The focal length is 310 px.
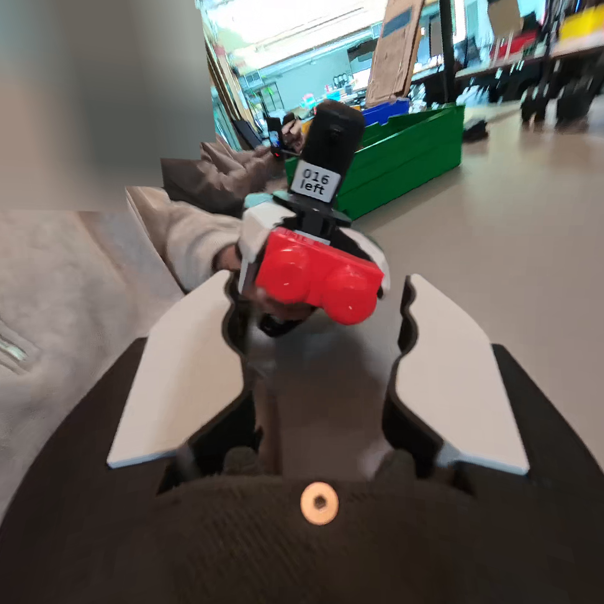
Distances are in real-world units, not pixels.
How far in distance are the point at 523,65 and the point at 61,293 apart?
109.53 inches

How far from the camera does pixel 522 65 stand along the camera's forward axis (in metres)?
1.891

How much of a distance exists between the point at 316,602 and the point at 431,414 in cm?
4.1

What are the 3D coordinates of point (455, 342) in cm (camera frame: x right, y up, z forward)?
(4.5, -1.2, 8.8)

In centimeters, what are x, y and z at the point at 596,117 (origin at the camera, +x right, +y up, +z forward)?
(56.1, 35.4, 54.0)

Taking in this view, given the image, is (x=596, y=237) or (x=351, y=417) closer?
(x=351, y=417)

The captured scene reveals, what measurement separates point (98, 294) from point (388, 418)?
0.265 m

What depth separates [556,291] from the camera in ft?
0.785

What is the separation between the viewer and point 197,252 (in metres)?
0.365

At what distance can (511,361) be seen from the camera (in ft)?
0.268

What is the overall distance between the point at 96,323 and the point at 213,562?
0.254m

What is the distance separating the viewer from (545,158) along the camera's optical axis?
18.32 inches

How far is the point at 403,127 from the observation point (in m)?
0.654

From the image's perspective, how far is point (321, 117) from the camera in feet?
0.784

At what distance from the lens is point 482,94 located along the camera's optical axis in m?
4.200

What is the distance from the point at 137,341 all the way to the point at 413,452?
7.9 cm

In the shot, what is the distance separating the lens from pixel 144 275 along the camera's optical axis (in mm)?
332

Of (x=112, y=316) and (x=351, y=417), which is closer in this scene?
(x=351, y=417)

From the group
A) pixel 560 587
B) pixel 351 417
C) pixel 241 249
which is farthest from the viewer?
pixel 351 417

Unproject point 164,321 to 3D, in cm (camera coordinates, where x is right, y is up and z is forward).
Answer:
(-4.2, -0.6, 9.9)

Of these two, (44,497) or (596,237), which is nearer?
(44,497)

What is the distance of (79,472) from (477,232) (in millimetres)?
401

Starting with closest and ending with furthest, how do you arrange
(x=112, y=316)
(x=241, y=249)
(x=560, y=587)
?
(x=560, y=587), (x=241, y=249), (x=112, y=316)
